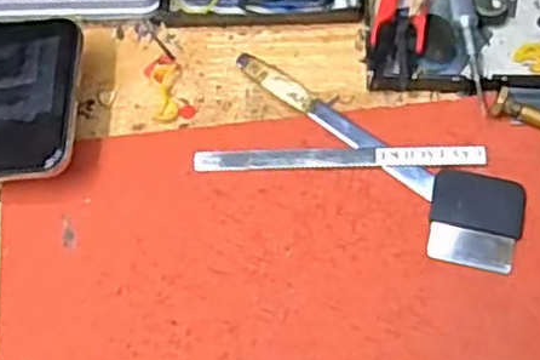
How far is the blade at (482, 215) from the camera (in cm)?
33.9
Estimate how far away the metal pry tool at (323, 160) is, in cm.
35.1
